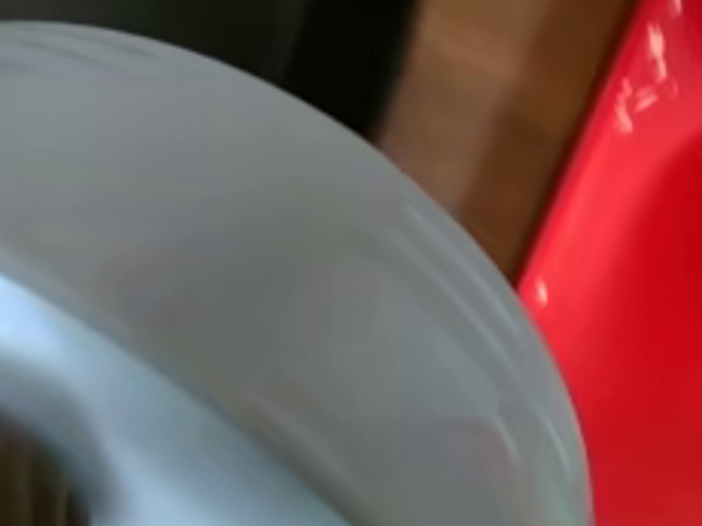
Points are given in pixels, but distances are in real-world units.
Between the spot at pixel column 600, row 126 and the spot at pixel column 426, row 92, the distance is 56 mm.
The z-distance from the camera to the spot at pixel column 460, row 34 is 260 mm.
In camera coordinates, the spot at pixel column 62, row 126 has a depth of 82 mm.
